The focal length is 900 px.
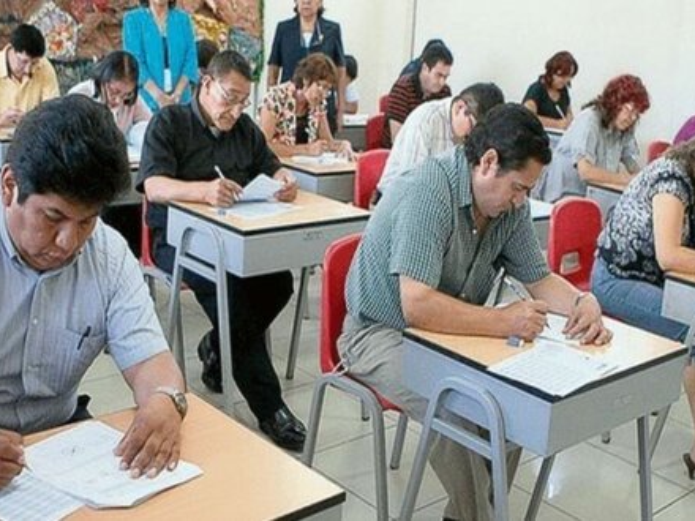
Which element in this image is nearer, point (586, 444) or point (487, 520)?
point (487, 520)

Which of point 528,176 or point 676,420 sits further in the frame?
point 676,420

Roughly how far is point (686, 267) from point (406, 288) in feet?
3.87

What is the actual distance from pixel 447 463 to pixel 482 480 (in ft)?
0.31

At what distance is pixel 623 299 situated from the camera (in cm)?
302

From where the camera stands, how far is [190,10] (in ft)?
22.0

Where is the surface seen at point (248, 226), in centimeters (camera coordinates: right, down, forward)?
(-32, -11, 289)

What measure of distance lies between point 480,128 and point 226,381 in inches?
51.5

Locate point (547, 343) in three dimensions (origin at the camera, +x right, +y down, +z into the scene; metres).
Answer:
(0.47, 0.20, 2.09)

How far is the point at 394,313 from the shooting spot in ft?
7.47

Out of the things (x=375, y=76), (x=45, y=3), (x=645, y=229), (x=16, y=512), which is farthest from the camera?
(x=375, y=76)

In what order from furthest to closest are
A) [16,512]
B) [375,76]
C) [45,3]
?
1. [375,76]
2. [45,3]
3. [16,512]

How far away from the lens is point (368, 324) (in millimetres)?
2334

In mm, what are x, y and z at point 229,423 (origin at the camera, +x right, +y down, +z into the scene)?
(-208, 290, 1602)

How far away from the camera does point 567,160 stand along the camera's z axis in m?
4.64

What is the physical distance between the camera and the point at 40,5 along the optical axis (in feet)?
19.7

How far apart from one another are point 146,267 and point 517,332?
1.72 m

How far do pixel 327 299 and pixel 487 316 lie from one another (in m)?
0.48

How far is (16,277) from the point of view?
5.06 ft

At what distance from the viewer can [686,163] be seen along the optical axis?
291 cm

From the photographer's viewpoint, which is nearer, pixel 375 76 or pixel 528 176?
pixel 528 176

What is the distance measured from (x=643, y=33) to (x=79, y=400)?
5491 mm

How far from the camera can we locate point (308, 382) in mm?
3569
